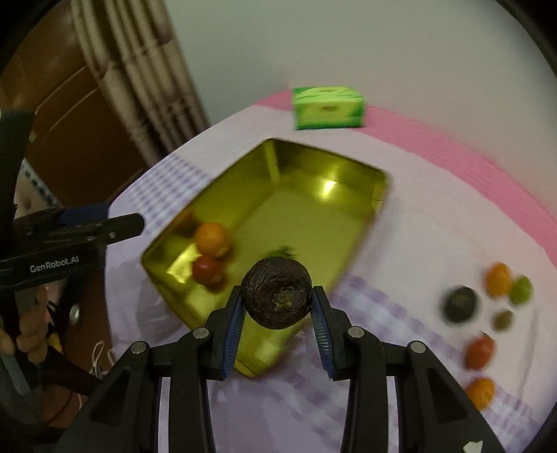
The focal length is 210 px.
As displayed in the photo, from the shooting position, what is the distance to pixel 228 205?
0.28m

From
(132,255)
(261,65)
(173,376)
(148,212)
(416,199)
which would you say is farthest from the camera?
(261,65)

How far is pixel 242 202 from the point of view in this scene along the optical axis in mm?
277

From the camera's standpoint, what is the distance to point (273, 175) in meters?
0.30

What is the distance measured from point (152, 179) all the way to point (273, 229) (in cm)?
29.8

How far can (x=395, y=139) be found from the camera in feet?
1.05

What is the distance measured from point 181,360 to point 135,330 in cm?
20.0

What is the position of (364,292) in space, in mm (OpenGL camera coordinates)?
(81, -53, -186)

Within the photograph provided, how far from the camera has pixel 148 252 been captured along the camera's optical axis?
19.8 centimetres

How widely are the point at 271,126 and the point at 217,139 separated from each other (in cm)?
11.5

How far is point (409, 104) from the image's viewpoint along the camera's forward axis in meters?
0.34

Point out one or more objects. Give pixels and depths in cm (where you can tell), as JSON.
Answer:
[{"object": "green tissue box", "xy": [329, 107], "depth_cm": 32.5}, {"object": "gold tin", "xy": [377, 194]}]

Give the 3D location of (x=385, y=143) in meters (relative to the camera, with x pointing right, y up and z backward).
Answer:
(0.184, 0.159, -0.315)

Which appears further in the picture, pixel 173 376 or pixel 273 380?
pixel 273 380

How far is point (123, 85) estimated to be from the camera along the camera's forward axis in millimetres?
609

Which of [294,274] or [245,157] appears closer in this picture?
[294,274]

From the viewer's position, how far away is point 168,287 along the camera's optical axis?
0.709ft

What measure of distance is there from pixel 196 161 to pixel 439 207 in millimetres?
406
